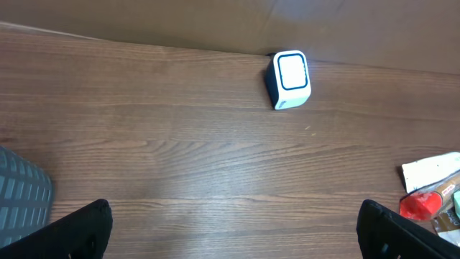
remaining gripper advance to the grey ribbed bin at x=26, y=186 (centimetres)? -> 19.8 cm.
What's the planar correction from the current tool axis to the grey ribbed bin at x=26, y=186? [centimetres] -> 30.4 cm left, 15.3 cm down.
